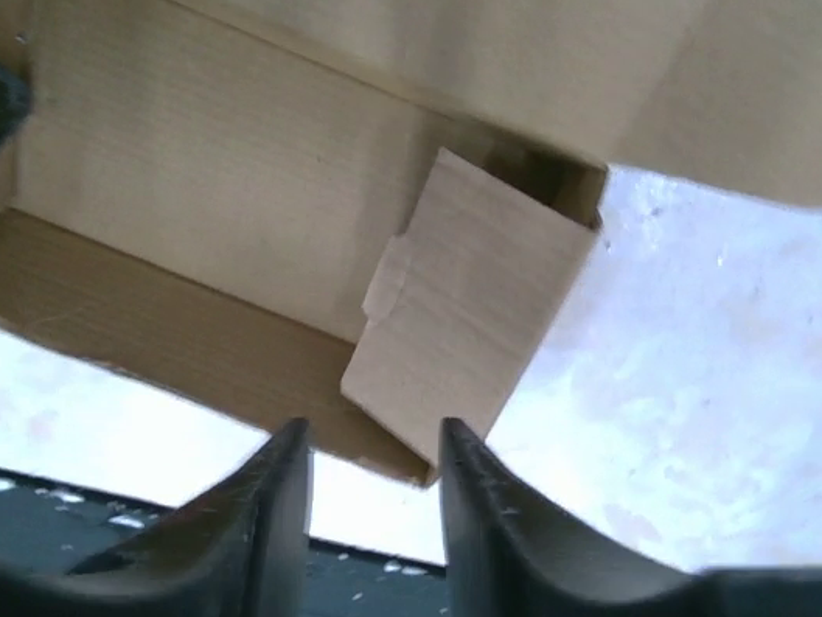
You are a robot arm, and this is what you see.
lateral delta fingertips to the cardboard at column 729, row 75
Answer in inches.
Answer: right 2.6 in
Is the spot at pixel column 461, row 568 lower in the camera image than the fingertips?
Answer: yes
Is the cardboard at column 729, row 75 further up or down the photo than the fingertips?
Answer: up
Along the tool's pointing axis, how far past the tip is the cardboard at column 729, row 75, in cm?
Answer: 3.7 cm
